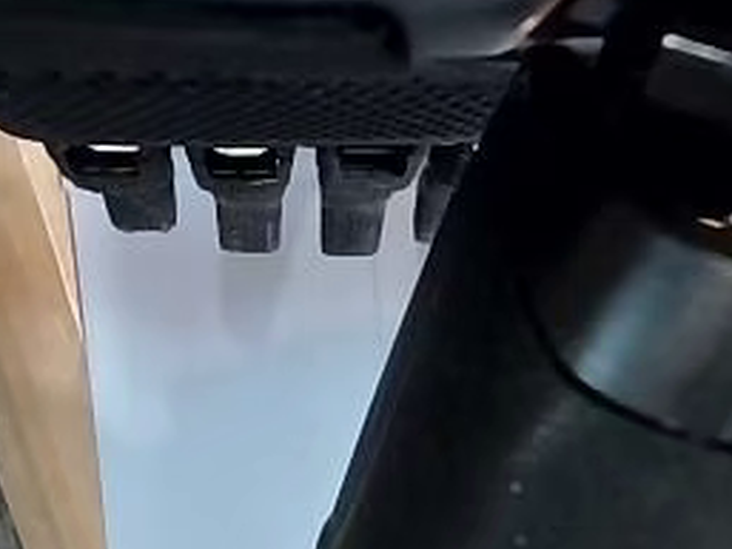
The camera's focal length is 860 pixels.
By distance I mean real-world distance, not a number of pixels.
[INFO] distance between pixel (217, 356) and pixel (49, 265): 19.0 centimetres
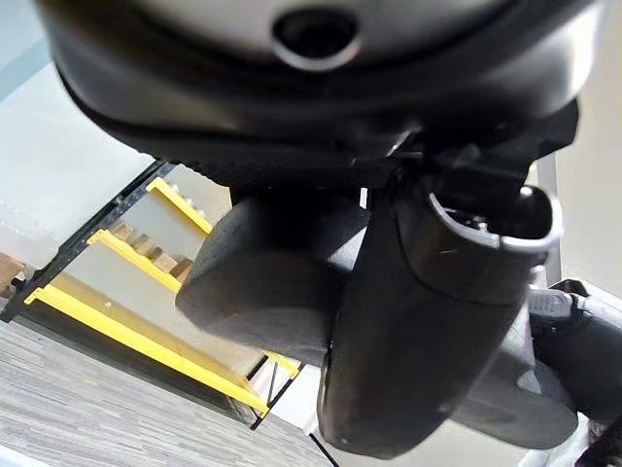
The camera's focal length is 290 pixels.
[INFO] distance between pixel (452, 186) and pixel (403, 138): 1.8 centimetres
